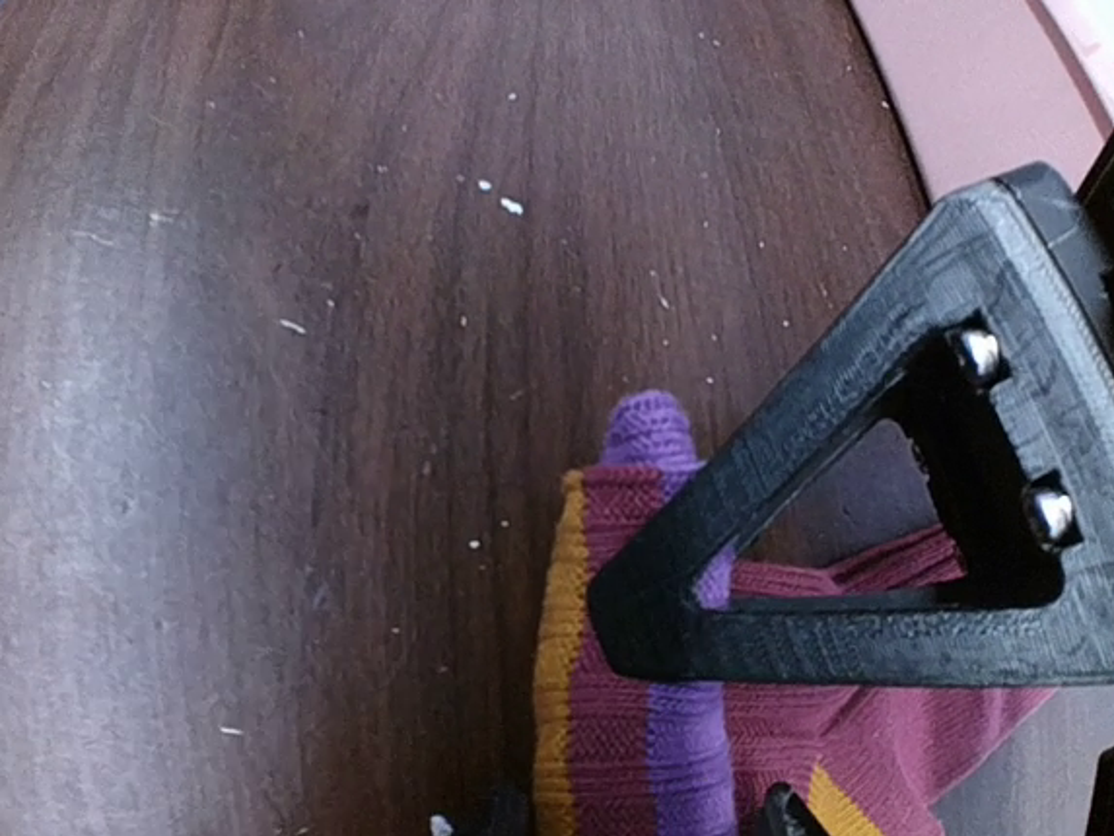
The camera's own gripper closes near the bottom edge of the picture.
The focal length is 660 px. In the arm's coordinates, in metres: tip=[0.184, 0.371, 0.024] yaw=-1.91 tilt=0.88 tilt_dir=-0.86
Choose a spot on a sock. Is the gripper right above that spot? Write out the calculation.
Sock: at (654, 776)
Spot straight below the gripper: (642, 815)
Gap right in the picture ~ -0.004 m
Gap up in the picture ~ 0.008 m
Picture right, in the arm's axes = (cos(yaw), sin(yaw)) = (cos(-1.91), sin(-1.91)) = (-0.333, -0.943)
Picture up, in the arm's axes = (-sin(yaw), cos(yaw)) = (0.943, -0.333)
Move = gap right * picture right + gap up * picture up = -0.004 * (-0.333, -0.943) + 0.008 * (0.943, -0.333) = (0.009, 0.001) m
New position = tip + move = (0.184, 0.371) + (0.009, 0.001) = (0.193, 0.372) m
Distance to move = sqrt(0.009**2 + 0.001**2) = 0.009 m
Lined up (within 0.02 m)? 0.009 < 0.02, so yes
